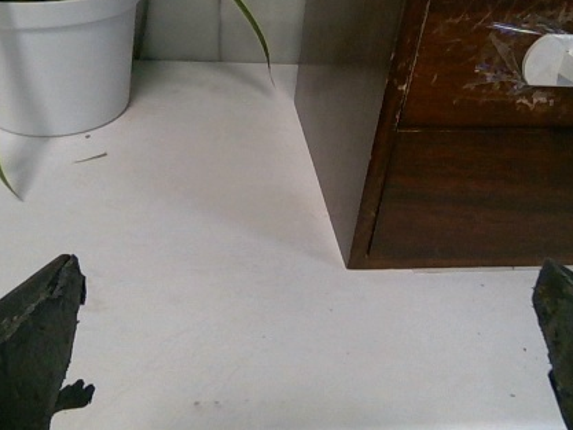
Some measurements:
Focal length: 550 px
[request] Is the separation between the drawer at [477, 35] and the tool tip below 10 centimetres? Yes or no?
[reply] No
